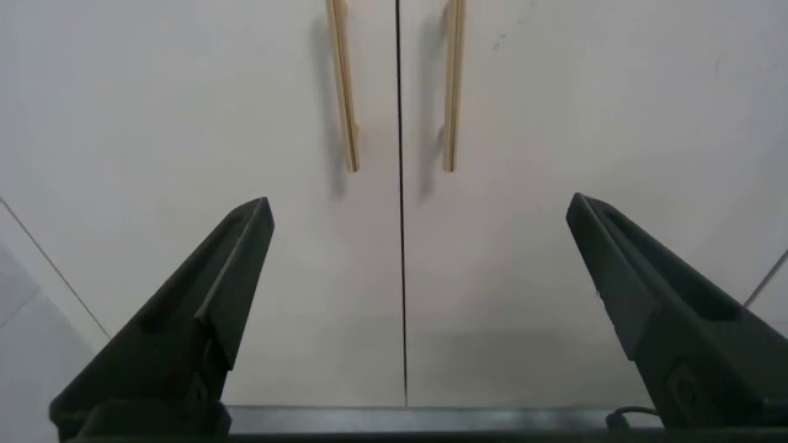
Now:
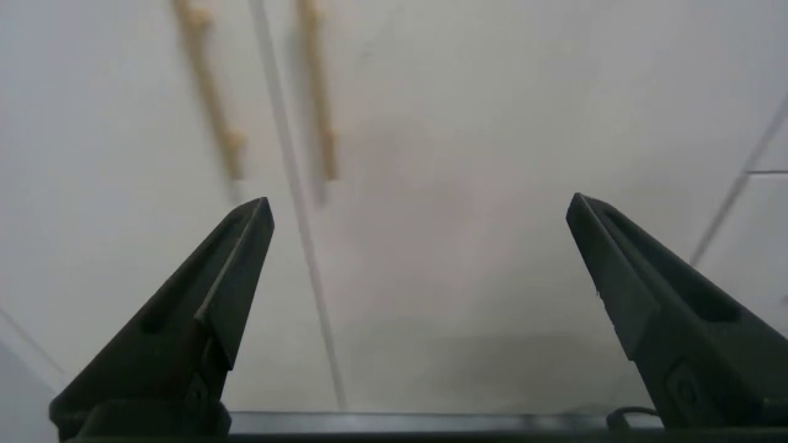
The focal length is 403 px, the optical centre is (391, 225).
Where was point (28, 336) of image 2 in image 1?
[107, 335]
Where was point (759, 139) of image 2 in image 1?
out of view
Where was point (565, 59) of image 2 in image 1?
[719, 50]
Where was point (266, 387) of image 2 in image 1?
[337, 384]
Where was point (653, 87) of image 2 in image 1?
out of view
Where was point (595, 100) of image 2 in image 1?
[737, 91]
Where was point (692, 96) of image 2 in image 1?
out of view
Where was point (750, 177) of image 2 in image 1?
out of view
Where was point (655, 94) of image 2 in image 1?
out of view
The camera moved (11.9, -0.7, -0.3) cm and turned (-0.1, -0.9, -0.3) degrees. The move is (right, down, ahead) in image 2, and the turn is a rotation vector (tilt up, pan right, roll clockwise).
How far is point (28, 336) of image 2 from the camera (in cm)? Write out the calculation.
In image 1: (107, 335)
Lens distortion: small
With the camera's turn undone = (107, 335) rotated by (0.1, 0.9, 0.3) degrees = (116, 332)
Parallax in x = 116 - 28 = 88 px
Pixels from centre = 116 - 391 = -275 px
Depth = (focal length * move right - pixels from centre * move ahead) / parallax = (403 * 11.9 - (-275) * (-0.3)) / 88 = (4795.7 - 82.5) / 88 = 4713.2 / 88 = 53.6 cm
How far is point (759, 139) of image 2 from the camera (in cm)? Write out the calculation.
In image 1: out of view, so can't triangulate
Depth ~ 32.8 cm
